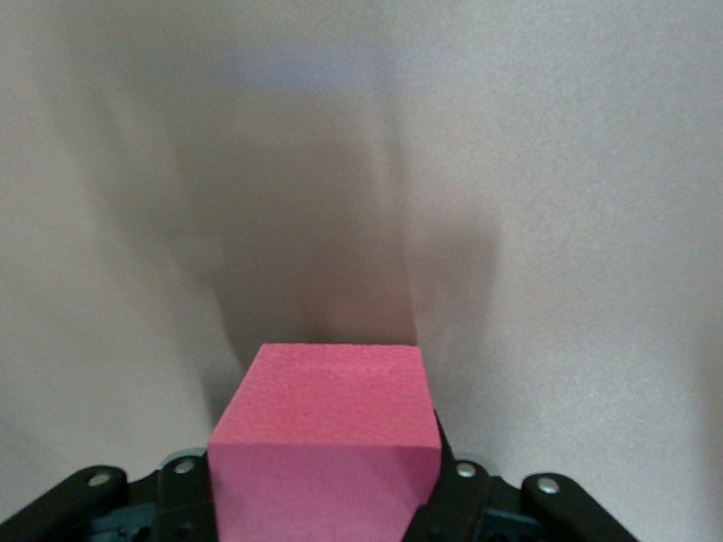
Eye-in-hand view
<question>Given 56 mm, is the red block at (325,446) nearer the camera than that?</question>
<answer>no</answer>
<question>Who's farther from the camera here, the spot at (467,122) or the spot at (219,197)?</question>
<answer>the spot at (219,197)</answer>
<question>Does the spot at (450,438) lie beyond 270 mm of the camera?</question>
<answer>no</answer>
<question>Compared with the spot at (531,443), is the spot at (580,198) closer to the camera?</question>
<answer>yes</answer>
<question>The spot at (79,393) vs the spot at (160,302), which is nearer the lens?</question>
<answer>the spot at (160,302)</answer>
